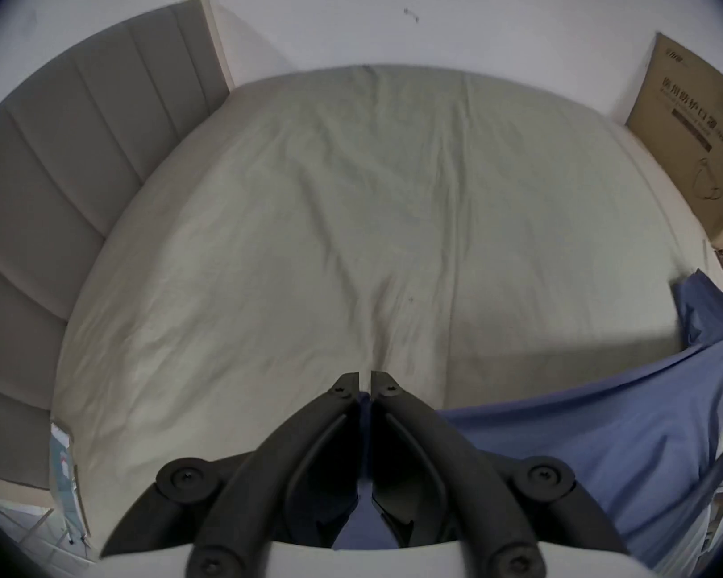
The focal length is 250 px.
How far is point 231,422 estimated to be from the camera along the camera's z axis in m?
0.18

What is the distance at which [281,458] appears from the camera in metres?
0.06

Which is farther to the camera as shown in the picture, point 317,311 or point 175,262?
point 175,262

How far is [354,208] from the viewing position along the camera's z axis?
0.27m

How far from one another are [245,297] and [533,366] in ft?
0.89

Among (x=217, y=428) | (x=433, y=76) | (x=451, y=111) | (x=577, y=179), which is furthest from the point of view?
(x=433, y=76)

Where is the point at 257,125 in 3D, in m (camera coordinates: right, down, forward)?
(-0.202, -0.311, 0.396)

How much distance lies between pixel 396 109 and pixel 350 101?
0.10 metres

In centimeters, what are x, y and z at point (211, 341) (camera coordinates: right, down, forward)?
(-14.0, 5.1, 20.9)

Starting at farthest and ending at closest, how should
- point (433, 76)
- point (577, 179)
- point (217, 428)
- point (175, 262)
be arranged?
point (433, 76) → point (577, 179) → point (175, 262) → point (217, 428)

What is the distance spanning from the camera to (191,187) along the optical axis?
0.32 m

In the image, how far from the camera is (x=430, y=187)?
0.28 m

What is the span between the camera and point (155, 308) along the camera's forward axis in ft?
0.75

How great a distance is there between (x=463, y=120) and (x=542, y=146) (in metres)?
0.15

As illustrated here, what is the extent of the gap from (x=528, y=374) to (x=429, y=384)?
90mm

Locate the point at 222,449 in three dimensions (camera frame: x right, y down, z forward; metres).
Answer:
(-0.115, 0.136, 0.166)

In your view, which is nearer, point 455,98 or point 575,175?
point 575,175

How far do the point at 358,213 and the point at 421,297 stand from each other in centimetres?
11.5

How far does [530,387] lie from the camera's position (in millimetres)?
175

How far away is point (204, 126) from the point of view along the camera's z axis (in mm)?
450

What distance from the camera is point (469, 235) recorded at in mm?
245

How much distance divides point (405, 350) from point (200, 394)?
0.18 m

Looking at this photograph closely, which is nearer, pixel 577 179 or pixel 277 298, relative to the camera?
pixel 277 298
